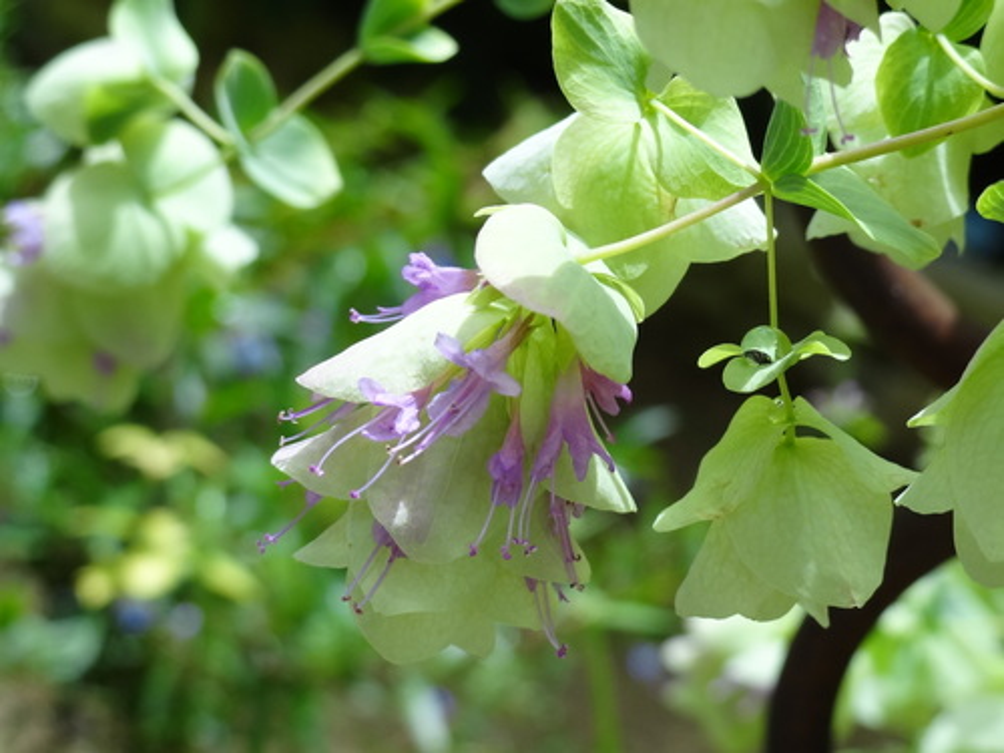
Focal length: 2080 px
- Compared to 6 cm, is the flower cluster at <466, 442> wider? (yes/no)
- no
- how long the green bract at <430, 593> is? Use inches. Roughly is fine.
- 1 in
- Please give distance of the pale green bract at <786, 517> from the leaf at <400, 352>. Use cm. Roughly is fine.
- 5 cm
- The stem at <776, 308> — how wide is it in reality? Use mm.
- 1 mm
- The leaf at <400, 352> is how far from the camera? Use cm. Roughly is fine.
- 22 cm
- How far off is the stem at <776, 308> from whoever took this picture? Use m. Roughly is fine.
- 0.23 m
